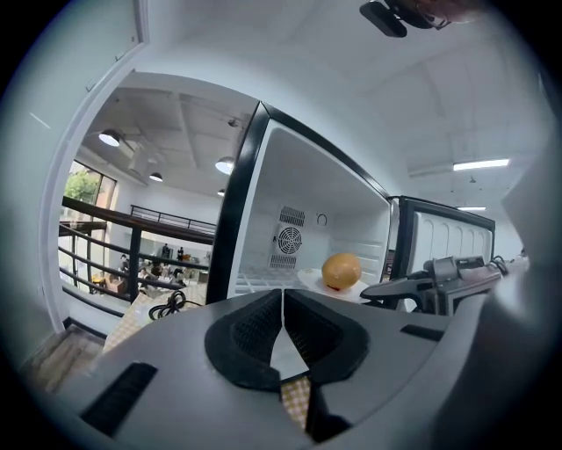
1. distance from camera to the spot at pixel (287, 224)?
Estimated at 15.9 inches.
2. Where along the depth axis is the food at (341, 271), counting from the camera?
The camera is 8.3 inches from the food at (341, 271).
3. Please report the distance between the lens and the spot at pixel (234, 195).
It's roughly 5.2 inches from the lens.
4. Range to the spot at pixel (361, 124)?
The camera is 64.2 inches from the spot at pixel (361, 124).
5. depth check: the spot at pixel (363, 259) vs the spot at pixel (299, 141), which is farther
The spot at pixel (363, 259), by depth.
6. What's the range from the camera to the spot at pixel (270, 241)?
About 14.9 inches.
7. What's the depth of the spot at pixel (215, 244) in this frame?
Around 4.9 inches.
